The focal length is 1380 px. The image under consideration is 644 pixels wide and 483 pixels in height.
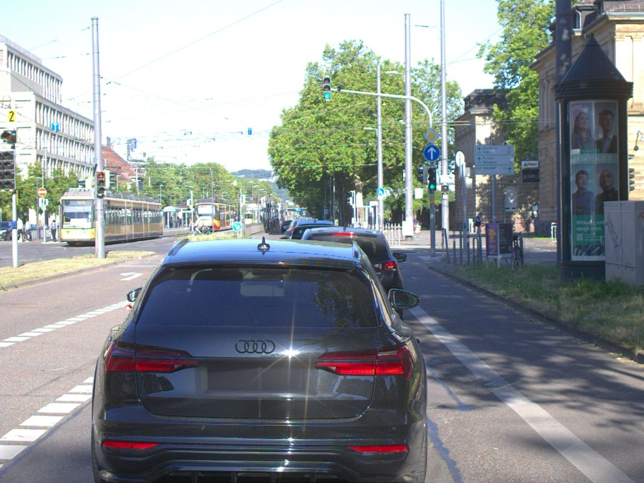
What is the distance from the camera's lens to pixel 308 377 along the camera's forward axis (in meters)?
6.92

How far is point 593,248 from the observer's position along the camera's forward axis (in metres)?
29.4

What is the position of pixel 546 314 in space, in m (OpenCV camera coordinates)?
(3.65, 1.17, 22.50)

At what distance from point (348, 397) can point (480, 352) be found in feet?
33.0

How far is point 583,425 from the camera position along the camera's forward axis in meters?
10.8

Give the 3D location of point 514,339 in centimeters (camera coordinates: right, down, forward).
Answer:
(260, 132, 1864)

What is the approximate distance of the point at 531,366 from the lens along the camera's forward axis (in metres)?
15.2

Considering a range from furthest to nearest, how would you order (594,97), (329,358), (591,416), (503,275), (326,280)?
1. (503,275)
2. (594,97)
3. (591,416)
4. (326,280)
5. (329,358)

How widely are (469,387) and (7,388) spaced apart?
440cm

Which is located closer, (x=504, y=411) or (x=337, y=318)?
(x=337, y=318)

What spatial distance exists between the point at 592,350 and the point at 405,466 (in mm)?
10854

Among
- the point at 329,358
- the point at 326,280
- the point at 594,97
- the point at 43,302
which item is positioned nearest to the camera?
the point at 329,358

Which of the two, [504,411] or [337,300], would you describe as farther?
[504,411]

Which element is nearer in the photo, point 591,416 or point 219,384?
point 219,384

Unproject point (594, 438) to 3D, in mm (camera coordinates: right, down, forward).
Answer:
(1991, 1429, 10119)

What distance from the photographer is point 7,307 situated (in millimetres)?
23384

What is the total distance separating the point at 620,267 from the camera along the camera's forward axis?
89.4 ft

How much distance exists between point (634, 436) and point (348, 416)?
399cm

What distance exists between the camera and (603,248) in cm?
2938

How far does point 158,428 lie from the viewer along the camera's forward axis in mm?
6939

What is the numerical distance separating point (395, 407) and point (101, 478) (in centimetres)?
155

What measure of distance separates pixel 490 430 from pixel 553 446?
39.1 inches

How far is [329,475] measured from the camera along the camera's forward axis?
6.76m
